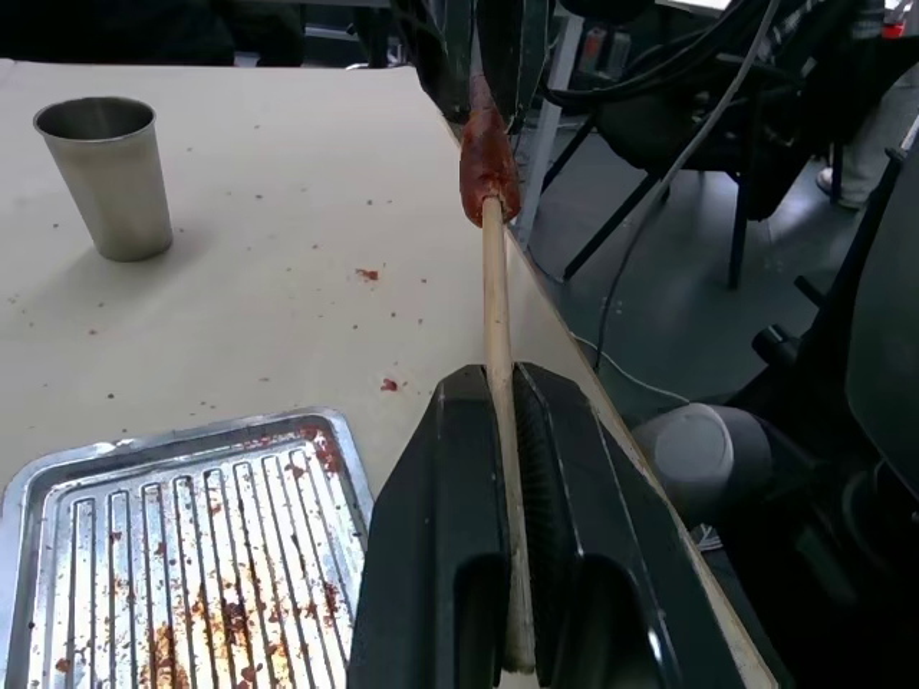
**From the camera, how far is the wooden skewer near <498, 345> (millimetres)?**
Approximately 99mm.

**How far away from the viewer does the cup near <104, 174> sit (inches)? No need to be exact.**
Approximately 12in.

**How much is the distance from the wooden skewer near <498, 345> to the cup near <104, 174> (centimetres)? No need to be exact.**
Approximately 31cm.

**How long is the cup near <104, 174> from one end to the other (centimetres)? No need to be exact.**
Approximately 10cm.

